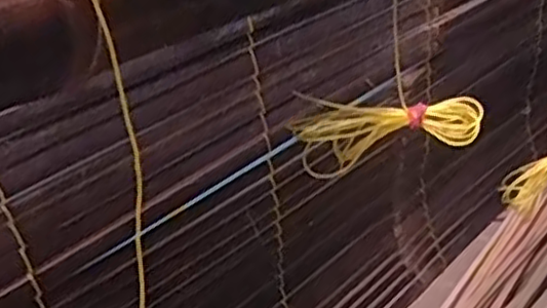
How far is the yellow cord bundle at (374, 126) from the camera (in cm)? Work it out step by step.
Endpoints: (291, 132), (480, 129)
Physical size ≈ 9.4 cm
Apparent size = √((480 - 291)² + (132 - 129)²) = 189 px
Focal length ≈ 720 px
Depth = focal length · physical size / apparent size = 720 · 9.4 / 189 = 35.8 cm
